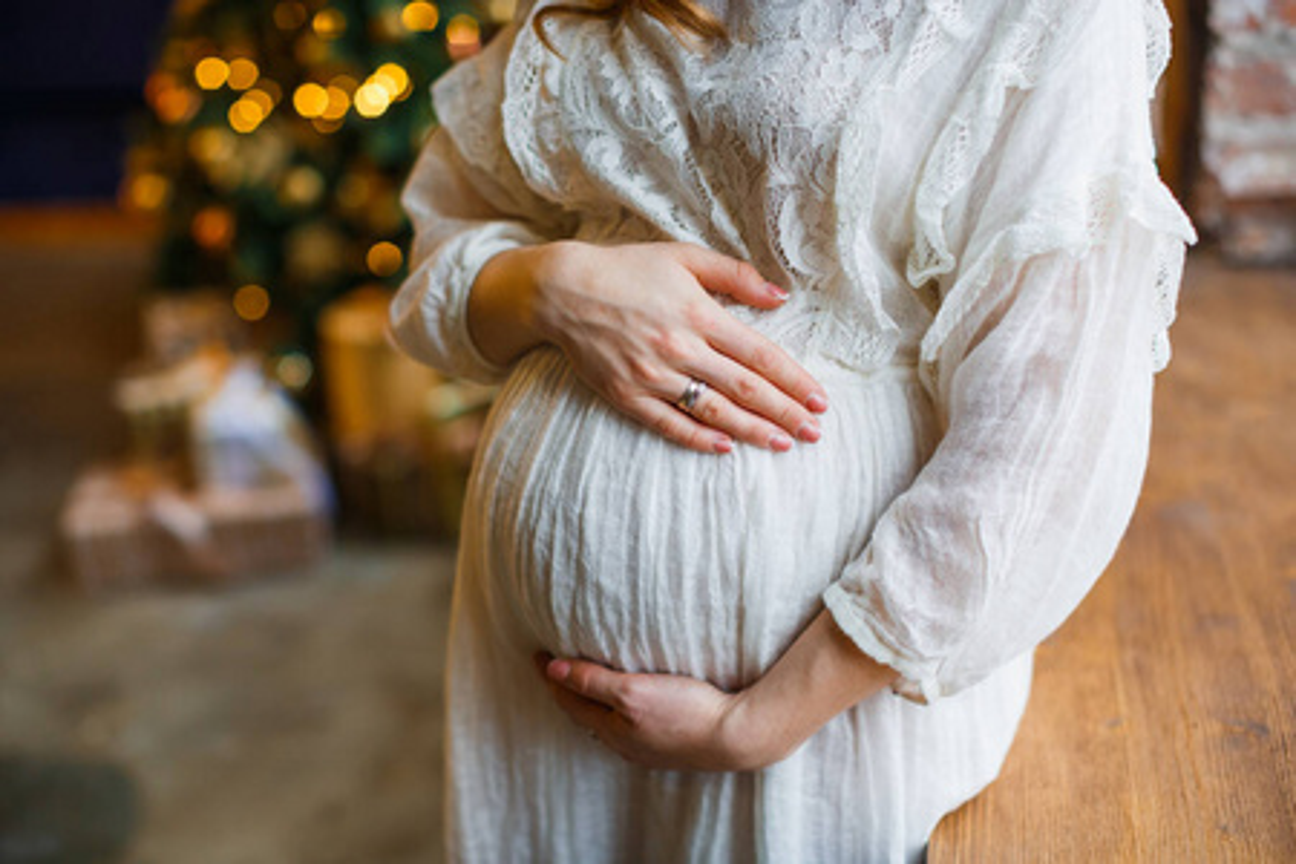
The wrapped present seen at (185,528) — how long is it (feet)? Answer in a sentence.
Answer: It's 1.0 ft long.
